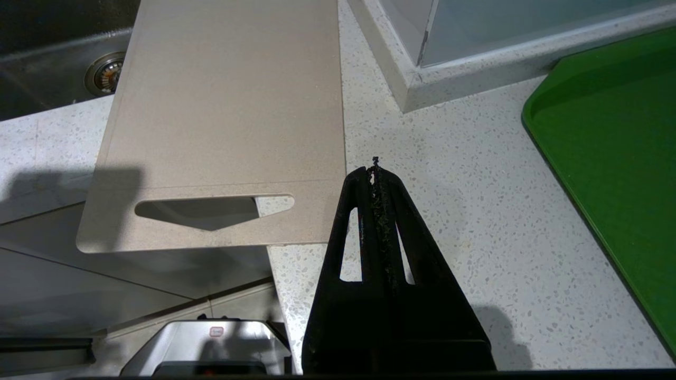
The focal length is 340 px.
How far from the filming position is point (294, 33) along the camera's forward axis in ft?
1.345

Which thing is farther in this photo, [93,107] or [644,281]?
[93,107]

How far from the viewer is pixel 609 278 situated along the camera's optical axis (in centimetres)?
27.6

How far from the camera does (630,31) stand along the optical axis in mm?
340

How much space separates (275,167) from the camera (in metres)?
0.334

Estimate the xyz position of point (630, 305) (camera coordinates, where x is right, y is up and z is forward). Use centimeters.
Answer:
(23.2, -9.0, 26.6)

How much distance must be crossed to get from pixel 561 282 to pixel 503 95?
0.197m

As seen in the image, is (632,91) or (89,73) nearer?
(632,91)

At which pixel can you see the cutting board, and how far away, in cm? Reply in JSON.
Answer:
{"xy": [227, 106], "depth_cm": 36.5}

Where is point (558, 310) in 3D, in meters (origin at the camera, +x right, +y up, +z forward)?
(0.174, -0.094, 0.266)

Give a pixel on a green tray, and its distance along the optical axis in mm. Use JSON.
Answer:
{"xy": [612, 159], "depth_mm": 319}

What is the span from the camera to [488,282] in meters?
0.280

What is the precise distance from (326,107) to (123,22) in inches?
23.79

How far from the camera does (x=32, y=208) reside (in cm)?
33.9

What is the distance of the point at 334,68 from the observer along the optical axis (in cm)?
38.5

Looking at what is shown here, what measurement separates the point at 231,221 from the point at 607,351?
324 millimetres

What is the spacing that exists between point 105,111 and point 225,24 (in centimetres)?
17.4

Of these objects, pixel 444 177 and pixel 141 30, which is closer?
pixel 444 177

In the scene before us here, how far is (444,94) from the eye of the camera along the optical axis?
0.350 m
